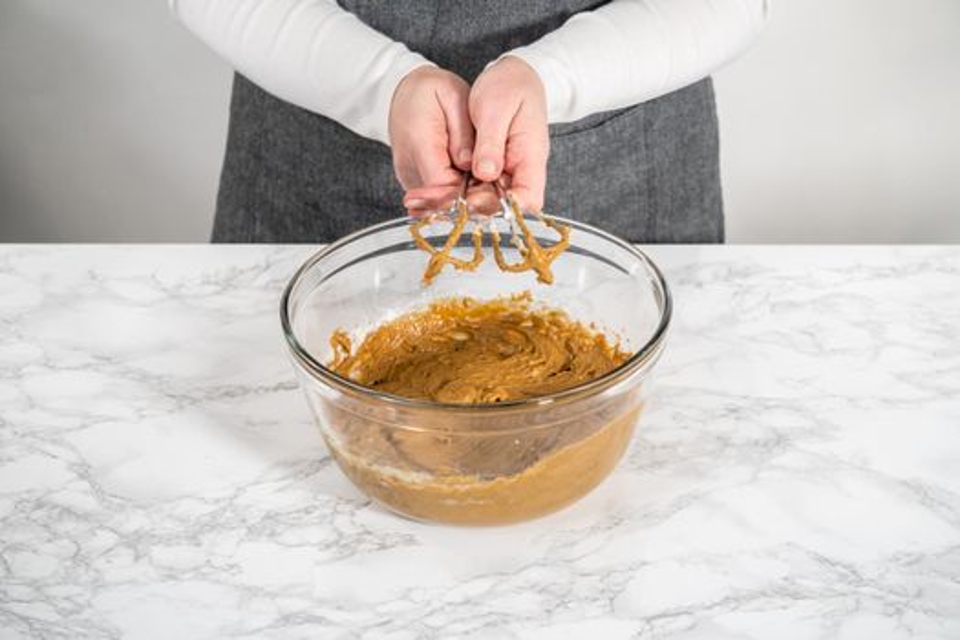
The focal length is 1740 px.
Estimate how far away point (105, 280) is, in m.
1.481
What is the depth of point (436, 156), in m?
1.358
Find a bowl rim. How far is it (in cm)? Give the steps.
Pixel: (496, 406)
Endpoints: (284, 333), (664, 333)
Size in the image = 664 - 284 = 380 px
True size: about 25.4 cm
Distance from the camera = focal length * true size / size in the image = 1740 * 25.4 / 380 = 116.3 cm
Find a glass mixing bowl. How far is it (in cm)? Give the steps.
Pixel: (474, 436)
Endpoints: (295, 366), (642, 381)
Size in the image = sqrt((642 - 295)^2 + (381 - 366)^2) = 347 px
True size: about 23.4 cm
Distance from the camera = focal length * true size / size in the image = 1740 * 23.4 / 347 = 117.3 cm
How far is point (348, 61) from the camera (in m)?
1.469
